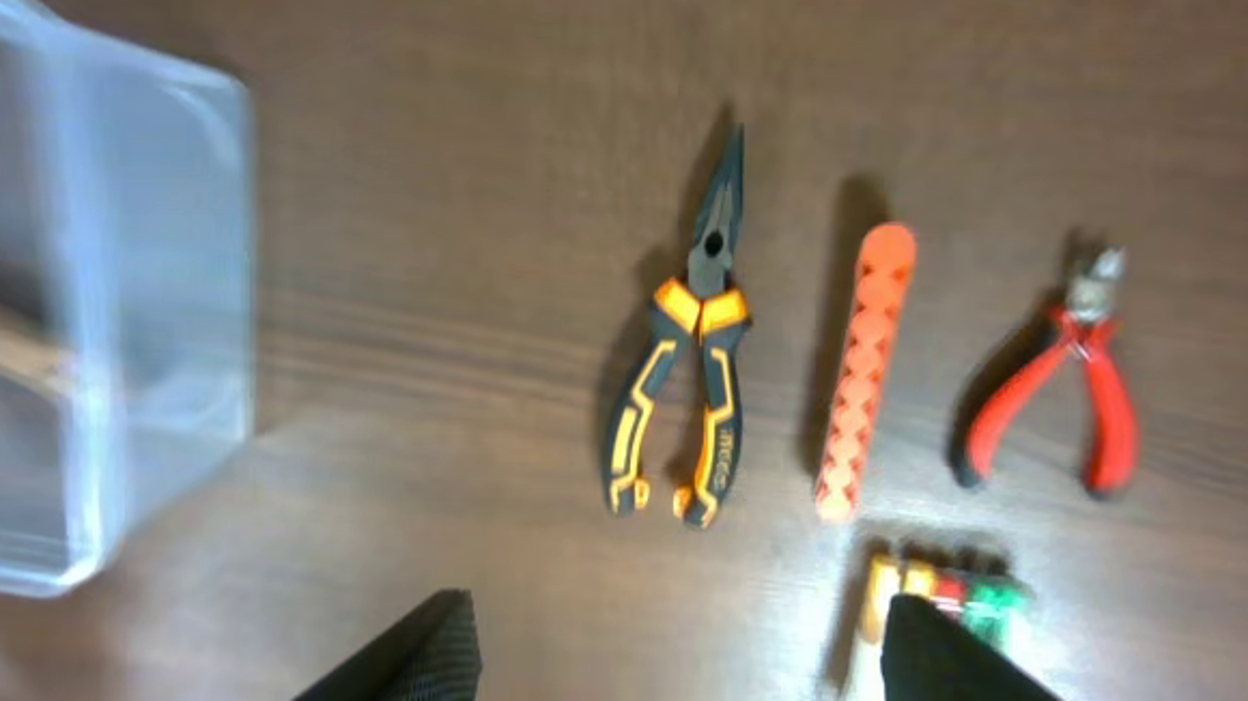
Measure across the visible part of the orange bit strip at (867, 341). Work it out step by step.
Real span ~ 12.4 cm
Edge pixels: (826, 518), (895, 223)
Span in the image = sqrt((895 - 826)**2 + (518 - 223)**2) = 303 px
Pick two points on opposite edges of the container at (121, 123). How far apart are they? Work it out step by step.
Real span ~ 16.1 cm
Edge pixels: (121, 41), (121, 540)
Span in the image = 540 - 41 = 499 px
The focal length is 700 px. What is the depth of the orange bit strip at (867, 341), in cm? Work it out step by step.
Distance = focal length * real span / span in the image = 700 * 12.4 / 303 = 28.6 cm
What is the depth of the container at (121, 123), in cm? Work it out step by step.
Distance = focal length * real span / span in the image = 700 * 16.1 / 499 = 22.6 cm
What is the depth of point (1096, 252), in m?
0.279
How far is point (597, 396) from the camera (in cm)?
30.9
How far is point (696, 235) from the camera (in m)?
0.275
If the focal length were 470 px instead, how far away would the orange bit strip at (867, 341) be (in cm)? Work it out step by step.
Distance = focal length * real span / span in the image = 470 * 12.4 / 303 = 19.2 cm
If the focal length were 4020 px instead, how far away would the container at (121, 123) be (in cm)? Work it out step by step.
Distance = focal length * real span / span in the image = 4020 * 16.1 / 499 = 129.7 cm
